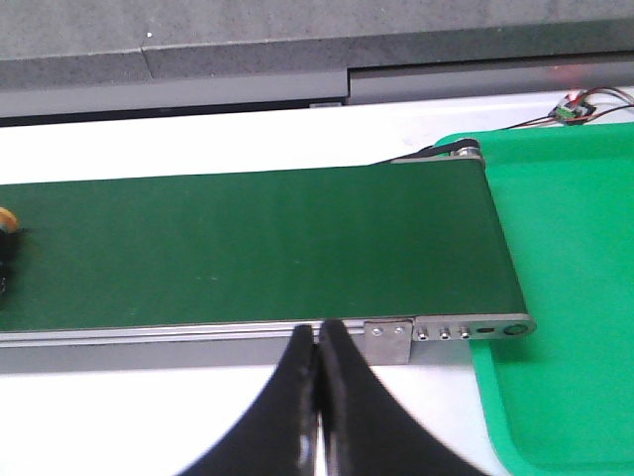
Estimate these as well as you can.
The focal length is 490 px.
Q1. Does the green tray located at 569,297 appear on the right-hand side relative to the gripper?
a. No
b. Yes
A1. b

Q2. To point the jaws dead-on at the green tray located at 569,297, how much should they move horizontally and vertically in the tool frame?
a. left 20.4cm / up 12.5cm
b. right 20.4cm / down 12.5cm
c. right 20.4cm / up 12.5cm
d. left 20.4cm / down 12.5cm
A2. b

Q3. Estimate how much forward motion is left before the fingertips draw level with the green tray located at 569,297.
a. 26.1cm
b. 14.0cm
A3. a

